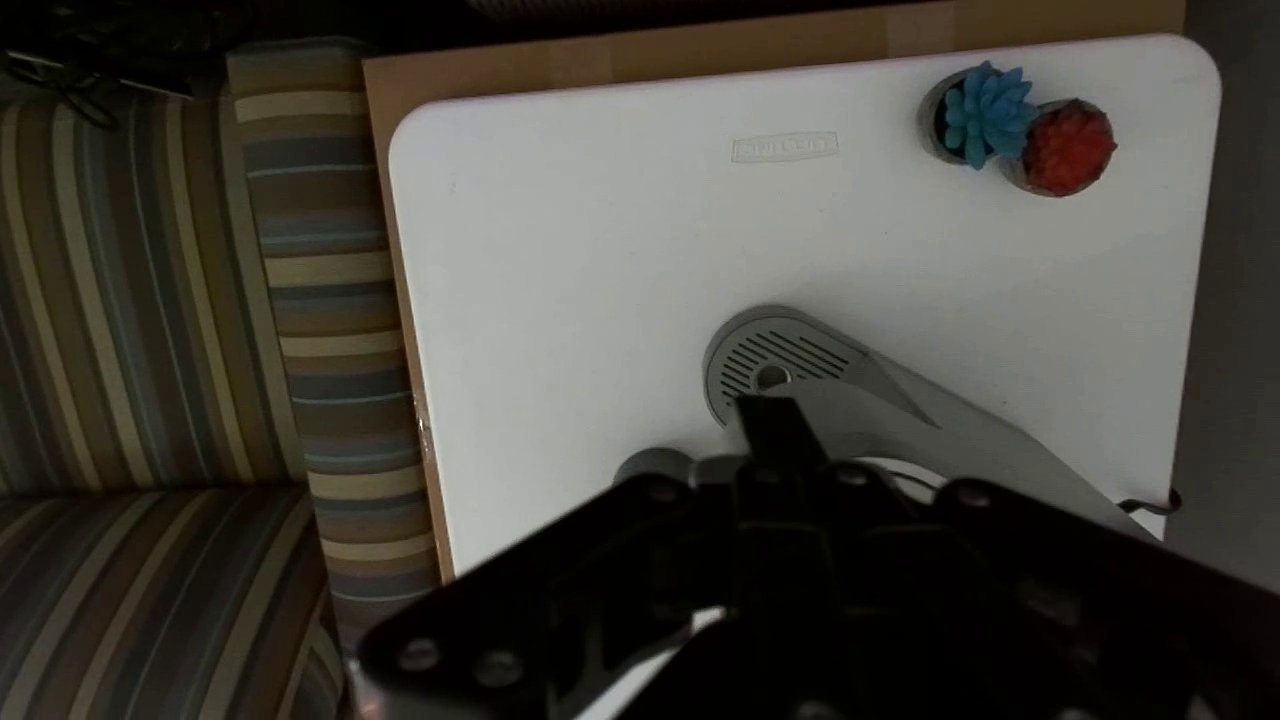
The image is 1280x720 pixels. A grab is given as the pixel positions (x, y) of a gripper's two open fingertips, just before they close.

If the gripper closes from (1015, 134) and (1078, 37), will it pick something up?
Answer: No

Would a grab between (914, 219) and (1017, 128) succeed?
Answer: No

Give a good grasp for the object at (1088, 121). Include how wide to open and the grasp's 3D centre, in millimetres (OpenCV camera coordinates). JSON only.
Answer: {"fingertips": [[990, 180], [1038, 82]], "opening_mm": 67, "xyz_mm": [252, -156, 495]}

